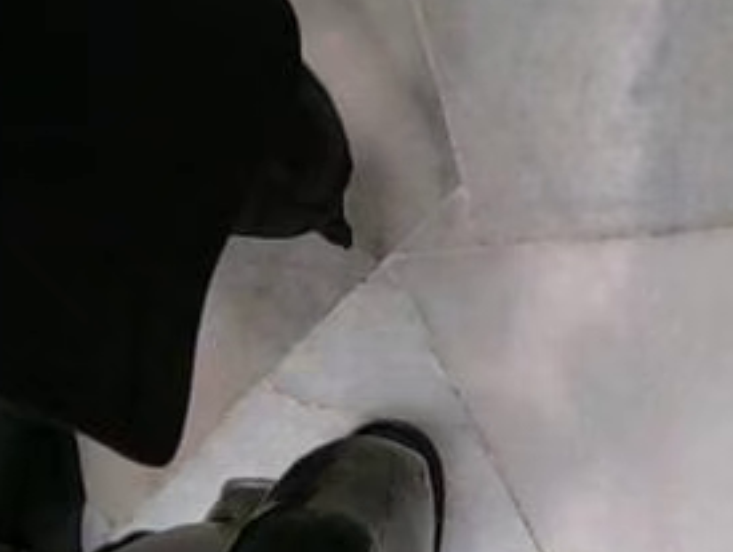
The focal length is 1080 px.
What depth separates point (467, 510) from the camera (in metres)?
0.61

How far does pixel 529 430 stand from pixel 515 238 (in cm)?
11.0

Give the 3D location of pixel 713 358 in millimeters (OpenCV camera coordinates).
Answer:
(196, 46, 589)

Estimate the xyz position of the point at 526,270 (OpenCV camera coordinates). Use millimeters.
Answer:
(92, -3, 615)

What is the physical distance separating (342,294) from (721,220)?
221 millimetres

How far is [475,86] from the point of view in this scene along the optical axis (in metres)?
0.63

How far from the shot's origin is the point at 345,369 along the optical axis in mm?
633

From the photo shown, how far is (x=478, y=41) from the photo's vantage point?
0.63 meters

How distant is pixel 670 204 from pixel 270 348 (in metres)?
0.25

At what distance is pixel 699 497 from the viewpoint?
586 millimetres

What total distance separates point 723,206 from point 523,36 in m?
0.15

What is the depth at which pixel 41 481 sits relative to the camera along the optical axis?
0.64 meters

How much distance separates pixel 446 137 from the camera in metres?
0.63

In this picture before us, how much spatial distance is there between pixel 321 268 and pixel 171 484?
156mm

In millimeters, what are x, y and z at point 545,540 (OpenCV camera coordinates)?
(102, 151, 602)

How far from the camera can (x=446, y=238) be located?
0.63 m

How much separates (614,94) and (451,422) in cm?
20.9

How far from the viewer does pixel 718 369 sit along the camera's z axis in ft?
1.93
